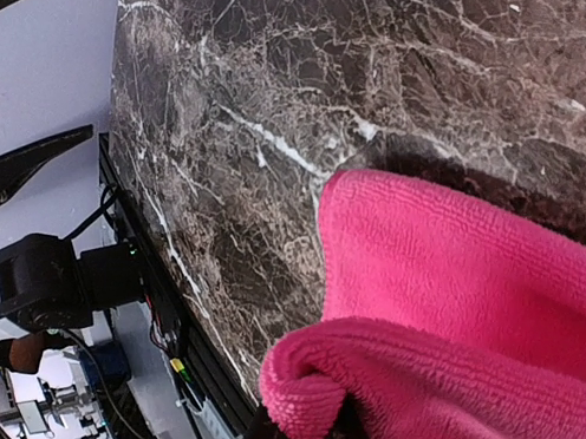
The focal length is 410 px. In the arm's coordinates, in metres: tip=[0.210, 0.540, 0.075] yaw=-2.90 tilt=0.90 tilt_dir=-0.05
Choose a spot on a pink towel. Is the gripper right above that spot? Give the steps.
Pink towel: at (531, 342)
Spot straight below the gripper: (424, 329)
Gap right in the image ~ 0.037 m
Gap up in the image ~ 0.012 m (as if seen from straight overhead; perspective puts the point's pixel below the landing spot)
Image right, in the arm's axes = (cos(yaw), sin(yaw)) = (cos(-2.90), sin(-2.90)) = (-0.971, -0.239)
Image up, in the arm's axes = (-sin(yaw), cos(yaw)) = (0.239, -0.971)
Move = gap right * image right + gap up * image up = 0.037 * (-0.971, -0.239) + 0.012 * (0.239, -0.971) = (-0.033, -0.020) m
Goal = tip + move = (0.210, 0.540) + (-0.033, -0.020) = (0.177, 0.520) m
Distance to move = sqrt((-0.033)**2 + (-0.020)**2) = 0.039 m
Lined up (within 0.02 m)? 0.039 >= 0.02, so no
